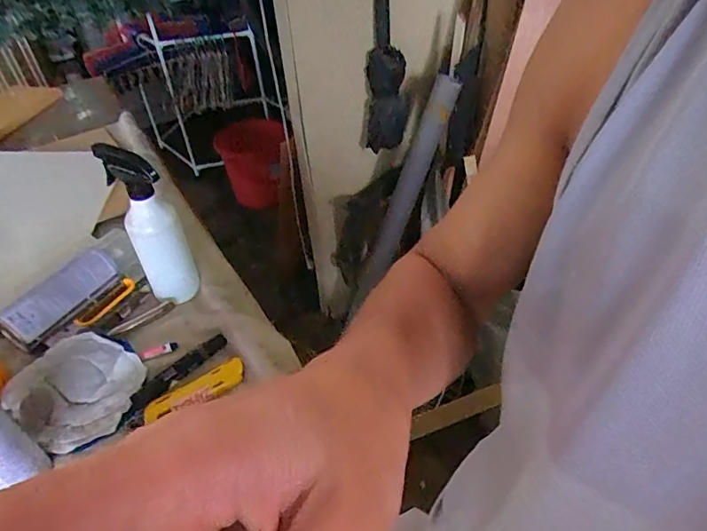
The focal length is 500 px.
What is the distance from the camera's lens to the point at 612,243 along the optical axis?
0.634ft

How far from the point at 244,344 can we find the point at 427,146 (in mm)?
735

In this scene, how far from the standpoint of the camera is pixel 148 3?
184.6cm

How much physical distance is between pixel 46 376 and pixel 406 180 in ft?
2.906

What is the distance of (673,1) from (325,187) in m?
1.207

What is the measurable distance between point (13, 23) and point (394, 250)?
58.58 inches

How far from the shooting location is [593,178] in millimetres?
202

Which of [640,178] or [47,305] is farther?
[47,305]

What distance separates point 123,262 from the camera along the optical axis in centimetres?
78.8

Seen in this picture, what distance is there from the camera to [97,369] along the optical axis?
63.6 centimetres

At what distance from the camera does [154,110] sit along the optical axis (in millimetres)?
2470

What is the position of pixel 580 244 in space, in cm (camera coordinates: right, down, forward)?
(9.5, -0.9, 20.9)

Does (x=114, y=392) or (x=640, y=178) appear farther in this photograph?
(x=114, y=392)

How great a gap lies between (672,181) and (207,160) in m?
2.518

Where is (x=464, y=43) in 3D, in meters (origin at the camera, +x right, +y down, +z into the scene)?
(0.249, -0.498, 1.120)

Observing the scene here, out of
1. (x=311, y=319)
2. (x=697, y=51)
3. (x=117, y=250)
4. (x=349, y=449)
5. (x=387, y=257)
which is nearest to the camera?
(x=349, y=449)

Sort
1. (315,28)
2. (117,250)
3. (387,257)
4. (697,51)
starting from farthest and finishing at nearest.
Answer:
(387,257), (315,28), (117,250), (697,51)

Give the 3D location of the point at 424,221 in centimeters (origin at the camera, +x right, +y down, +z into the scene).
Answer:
(18.6, -11.5, 130.5)

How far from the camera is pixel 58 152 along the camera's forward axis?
1040mm

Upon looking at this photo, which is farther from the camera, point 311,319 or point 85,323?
point 311,319

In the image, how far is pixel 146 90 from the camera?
2267mm

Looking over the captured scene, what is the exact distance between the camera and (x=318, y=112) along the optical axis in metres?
1.230

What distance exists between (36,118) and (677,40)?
1.517 metres
